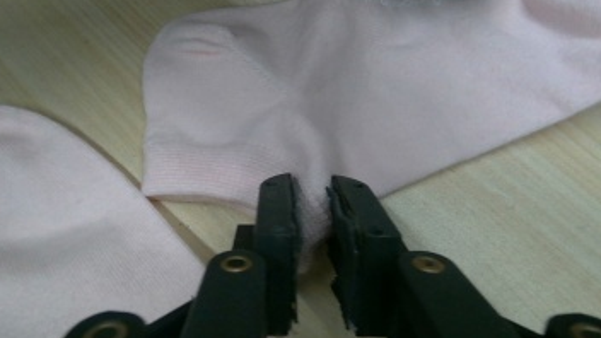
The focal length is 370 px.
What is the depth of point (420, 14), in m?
0.13
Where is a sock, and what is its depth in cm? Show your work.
Pixel: (371, 79)
Endpoints: (147, 112), (572, 112)
Size in the image = 572 - 147 = 425 px
True size ≈ 14.1 cm
Depth = focal length * true size / size in the image = 370 * 14.1 / 425 = 12.3 cm
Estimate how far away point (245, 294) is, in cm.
6.1
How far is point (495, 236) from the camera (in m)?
0.11
